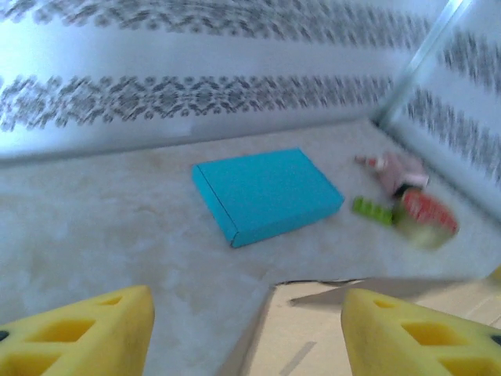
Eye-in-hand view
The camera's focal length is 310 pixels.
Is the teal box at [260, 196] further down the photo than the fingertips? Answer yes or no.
No.
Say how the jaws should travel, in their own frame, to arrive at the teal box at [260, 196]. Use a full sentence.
In the gripper's own frame, the offset from the fingertips to the teal box at [260, 196] is 18 mm to the right, 124 mm down and 314 mm forward.
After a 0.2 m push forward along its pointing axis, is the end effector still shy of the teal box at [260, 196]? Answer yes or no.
yes
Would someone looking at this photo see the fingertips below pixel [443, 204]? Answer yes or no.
Yes.
